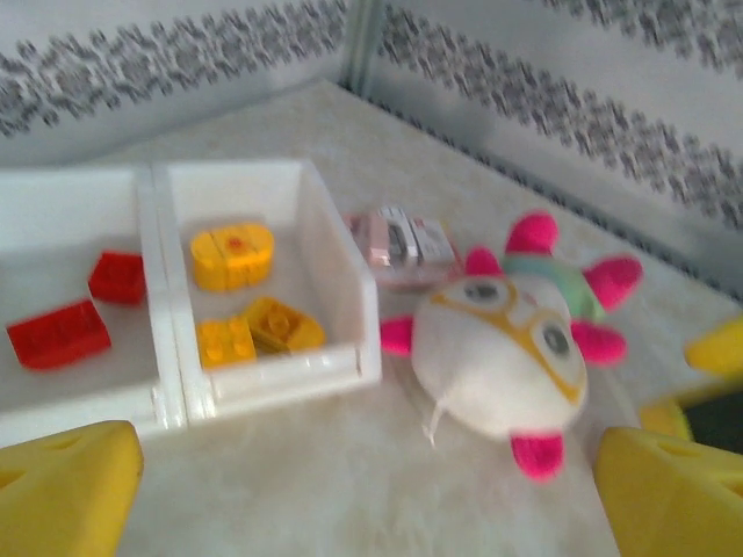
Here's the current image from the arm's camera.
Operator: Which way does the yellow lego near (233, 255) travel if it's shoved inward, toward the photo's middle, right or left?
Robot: right
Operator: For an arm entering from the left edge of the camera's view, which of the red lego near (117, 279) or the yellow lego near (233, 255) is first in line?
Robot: the red lego
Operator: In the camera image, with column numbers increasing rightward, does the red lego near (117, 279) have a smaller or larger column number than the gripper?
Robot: smaller
